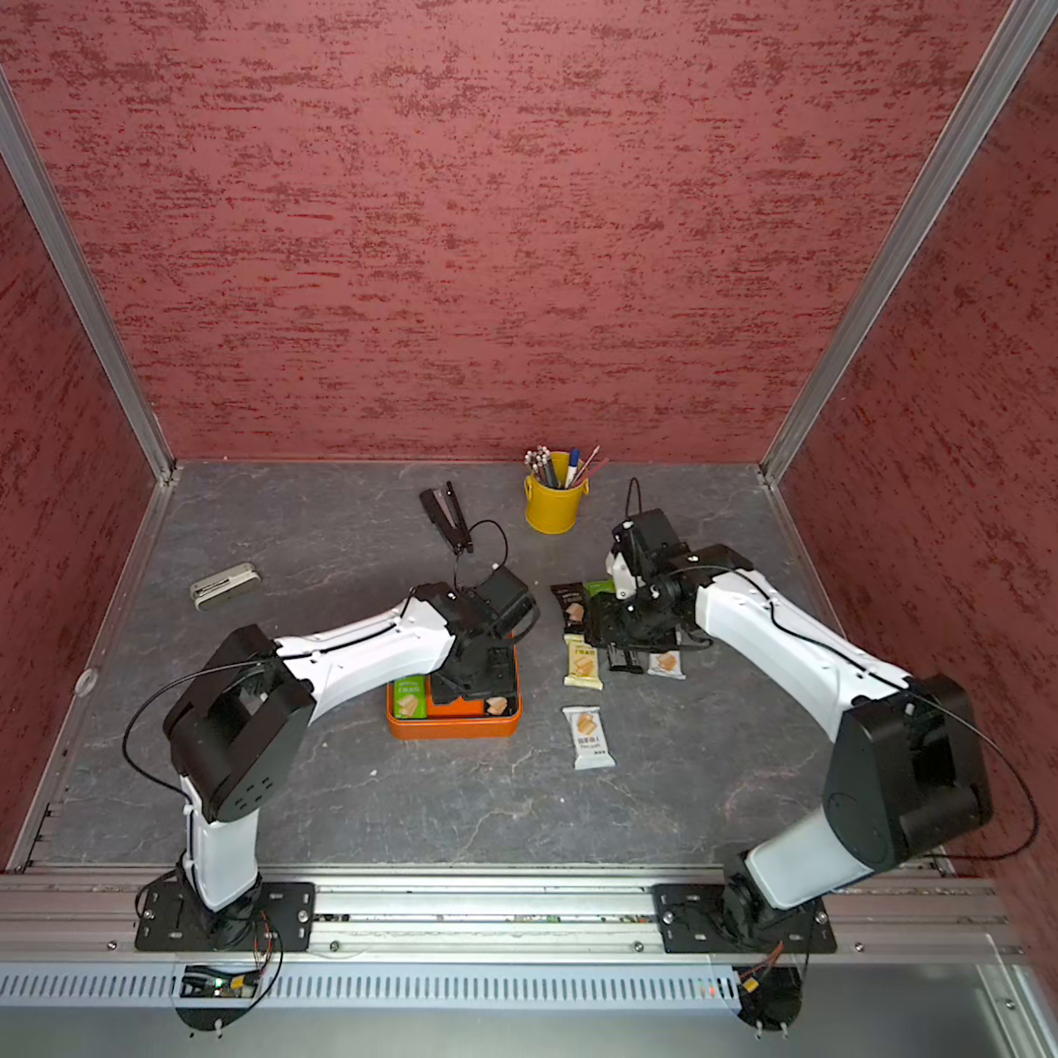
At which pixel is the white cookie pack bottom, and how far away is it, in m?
(592, 749), 0.876 m
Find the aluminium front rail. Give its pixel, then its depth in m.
(360, 917), 0.767 m
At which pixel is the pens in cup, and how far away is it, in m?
(567, 467), 1.094 m
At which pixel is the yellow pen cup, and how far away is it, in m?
(554, 511), 1.109 m
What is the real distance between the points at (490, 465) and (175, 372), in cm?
59.5
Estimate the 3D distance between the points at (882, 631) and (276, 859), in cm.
93.6
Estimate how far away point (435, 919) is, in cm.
76.9
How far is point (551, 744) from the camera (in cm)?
89.3
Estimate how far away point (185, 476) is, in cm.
122.6
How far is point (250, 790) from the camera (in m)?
0.49
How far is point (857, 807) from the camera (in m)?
0.47
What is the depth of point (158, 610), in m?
1.05
